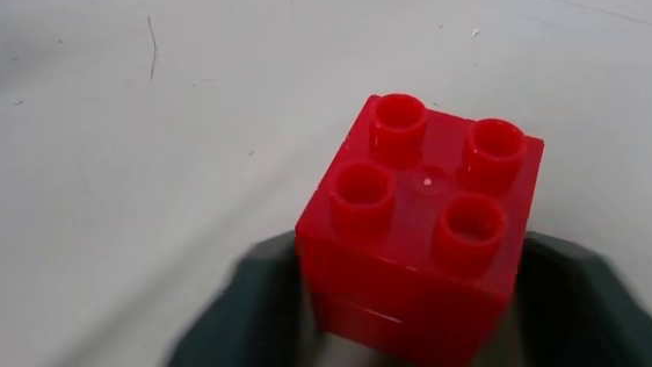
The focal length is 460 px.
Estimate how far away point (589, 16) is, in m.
0.157
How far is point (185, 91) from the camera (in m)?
0.137
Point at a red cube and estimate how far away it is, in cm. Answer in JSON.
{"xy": [411, 228], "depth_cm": 7.2}
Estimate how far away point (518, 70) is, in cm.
14.0
